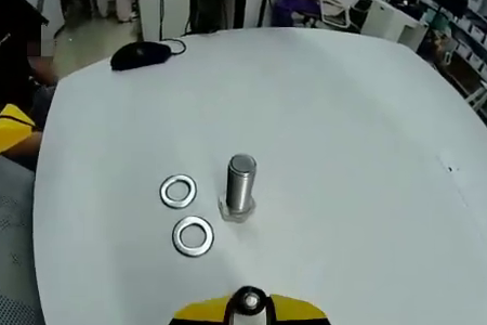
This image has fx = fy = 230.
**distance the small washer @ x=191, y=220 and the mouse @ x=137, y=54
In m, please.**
0.313

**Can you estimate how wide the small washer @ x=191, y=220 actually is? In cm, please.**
3.6

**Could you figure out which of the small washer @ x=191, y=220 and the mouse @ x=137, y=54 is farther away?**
mouse

